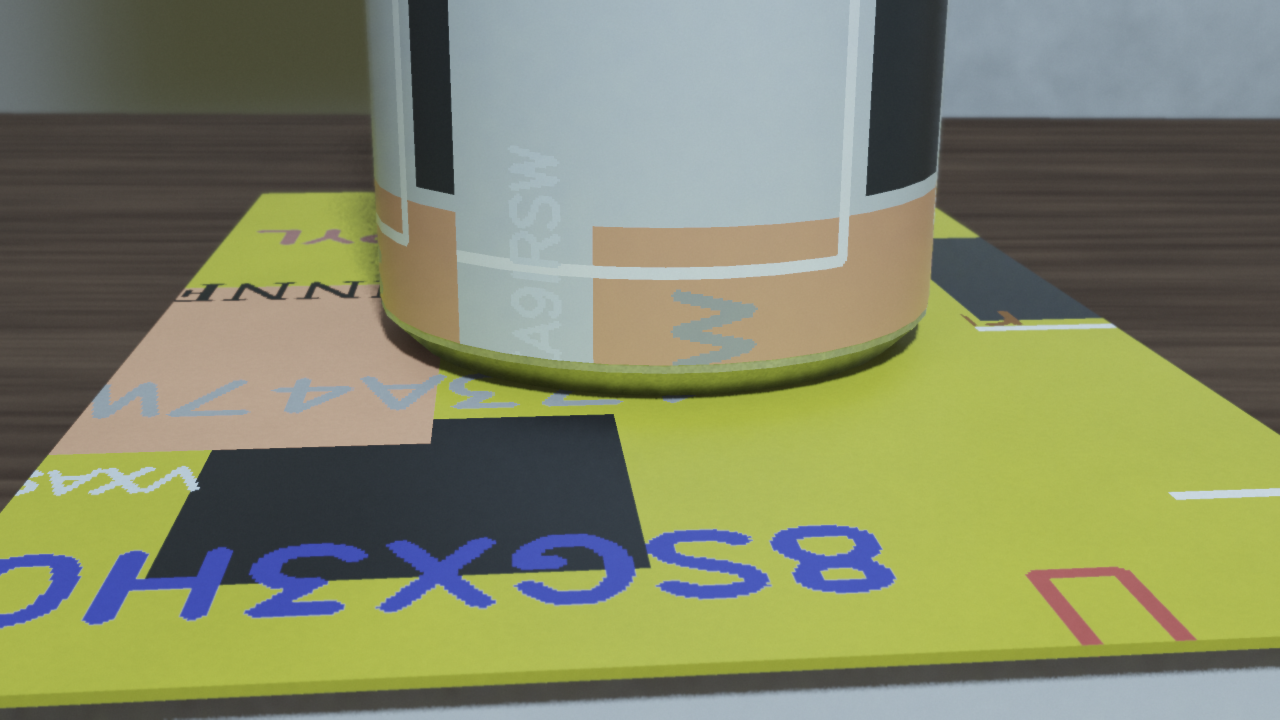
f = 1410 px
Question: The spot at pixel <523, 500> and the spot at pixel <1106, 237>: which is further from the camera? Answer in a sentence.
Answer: The more distant is the spot at pixel <1106, 237>.

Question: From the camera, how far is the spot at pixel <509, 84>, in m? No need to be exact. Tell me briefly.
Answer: Close to 0.15 m.

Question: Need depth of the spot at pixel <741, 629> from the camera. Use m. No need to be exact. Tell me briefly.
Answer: Somewhere near 0.11 m.

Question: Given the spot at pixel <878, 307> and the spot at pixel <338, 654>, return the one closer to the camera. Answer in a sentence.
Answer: It looks like the spot at pixel <338, 654> is nearer.

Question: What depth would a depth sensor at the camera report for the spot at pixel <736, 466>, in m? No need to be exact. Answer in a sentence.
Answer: That's 0.14 m.

